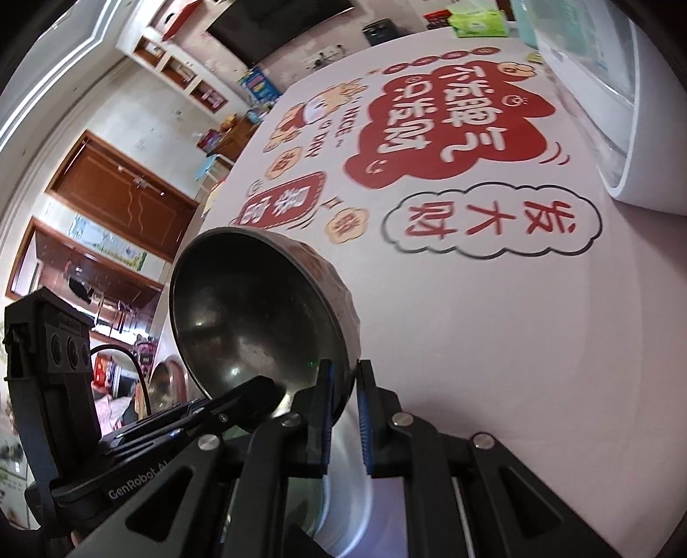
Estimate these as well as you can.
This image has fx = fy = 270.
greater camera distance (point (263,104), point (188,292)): Point (263,104)
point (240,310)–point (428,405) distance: 14.8 cm
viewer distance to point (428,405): 17.5 cm
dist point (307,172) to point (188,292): 32.9 cm
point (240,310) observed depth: 14.9 cm
